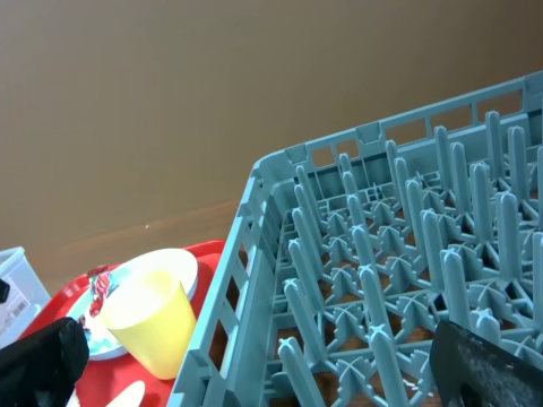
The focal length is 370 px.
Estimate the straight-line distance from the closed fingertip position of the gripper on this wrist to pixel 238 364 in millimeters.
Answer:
185

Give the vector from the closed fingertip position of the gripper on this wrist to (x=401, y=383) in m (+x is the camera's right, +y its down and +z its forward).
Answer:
(0.083, 0.075, 0.130)

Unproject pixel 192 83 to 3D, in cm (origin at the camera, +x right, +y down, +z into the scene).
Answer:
(-12.7, -19.3, 58.2)

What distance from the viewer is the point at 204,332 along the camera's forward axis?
235 mm

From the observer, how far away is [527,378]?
6.6 cm

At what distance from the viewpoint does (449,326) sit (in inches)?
3.51

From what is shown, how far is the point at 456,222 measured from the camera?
37.3 cm

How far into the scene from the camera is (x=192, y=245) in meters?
0.52

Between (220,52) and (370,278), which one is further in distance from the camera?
(220,52)

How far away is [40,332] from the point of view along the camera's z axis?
7.8cm

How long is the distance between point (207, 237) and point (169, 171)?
166 mm

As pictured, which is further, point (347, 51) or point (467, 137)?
point (347, 51)

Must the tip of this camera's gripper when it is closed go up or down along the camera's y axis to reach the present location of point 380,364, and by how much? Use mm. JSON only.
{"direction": "down", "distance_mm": 58}

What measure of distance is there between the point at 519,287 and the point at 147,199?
589 millimetres

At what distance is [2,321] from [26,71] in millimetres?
404

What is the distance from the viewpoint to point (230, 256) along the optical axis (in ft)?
1.01

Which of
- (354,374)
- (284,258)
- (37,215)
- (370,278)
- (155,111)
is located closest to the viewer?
(354,374)

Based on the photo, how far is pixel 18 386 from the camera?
68 mm

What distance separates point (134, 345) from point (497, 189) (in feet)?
1.32

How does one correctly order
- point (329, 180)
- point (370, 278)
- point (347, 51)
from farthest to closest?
point (347, 51) → point (329, 180) → point (370, 278)

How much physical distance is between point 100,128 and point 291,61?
0.35 m

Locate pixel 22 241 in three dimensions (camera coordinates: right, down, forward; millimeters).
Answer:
(-542, 82, 769)

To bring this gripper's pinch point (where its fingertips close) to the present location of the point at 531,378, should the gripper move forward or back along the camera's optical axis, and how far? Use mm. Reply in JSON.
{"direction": "back", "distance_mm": 29}

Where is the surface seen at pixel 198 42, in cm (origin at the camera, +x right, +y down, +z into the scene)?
(-11.2, -24.6, 55.3)

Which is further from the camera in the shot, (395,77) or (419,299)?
(395,77)

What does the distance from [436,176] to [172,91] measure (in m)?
0.41

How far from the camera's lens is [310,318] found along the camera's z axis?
0.27 metres
